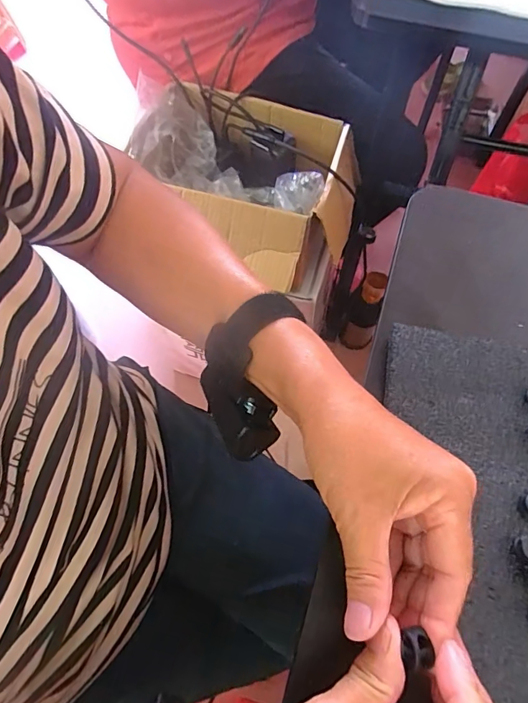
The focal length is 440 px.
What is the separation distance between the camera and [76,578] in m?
0.277

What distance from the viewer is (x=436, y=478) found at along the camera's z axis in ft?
0.644

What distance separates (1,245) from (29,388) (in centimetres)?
7.7

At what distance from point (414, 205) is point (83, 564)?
36.4 centimetres

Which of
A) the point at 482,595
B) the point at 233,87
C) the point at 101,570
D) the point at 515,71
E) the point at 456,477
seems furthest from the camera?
the point at 515,71

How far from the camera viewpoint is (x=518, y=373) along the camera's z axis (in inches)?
11.21

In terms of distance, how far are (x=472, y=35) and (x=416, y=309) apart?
0.358 m

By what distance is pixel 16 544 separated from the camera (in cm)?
23.6

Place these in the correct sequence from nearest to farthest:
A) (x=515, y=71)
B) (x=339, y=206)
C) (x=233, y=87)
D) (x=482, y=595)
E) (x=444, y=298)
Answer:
(x=482, y=595) < (x=444, y=298) < (x=339, y=206) < (x=233, y=87) < (x=515, y=71)

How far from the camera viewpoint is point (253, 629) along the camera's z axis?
0.393 meters

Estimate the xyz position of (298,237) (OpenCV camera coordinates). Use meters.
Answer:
(0.046, -0.144, 0.568)

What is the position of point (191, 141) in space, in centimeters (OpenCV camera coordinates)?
(-10.7, -31.4, 68.2)

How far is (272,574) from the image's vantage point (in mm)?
377

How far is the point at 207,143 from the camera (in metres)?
0.682

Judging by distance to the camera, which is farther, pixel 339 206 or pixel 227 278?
pixel 339 206

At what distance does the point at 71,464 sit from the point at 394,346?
218 mm

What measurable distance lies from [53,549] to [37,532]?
0.051ft

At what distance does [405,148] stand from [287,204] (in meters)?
0.352

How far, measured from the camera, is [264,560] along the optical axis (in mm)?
380

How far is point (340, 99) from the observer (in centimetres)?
76.5

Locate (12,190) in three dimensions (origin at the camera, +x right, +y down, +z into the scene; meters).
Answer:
(-0.124, -0.079, 0.226)

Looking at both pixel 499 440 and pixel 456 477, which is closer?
pixel 456 477

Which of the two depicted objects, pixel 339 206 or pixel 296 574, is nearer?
pixel 296 574
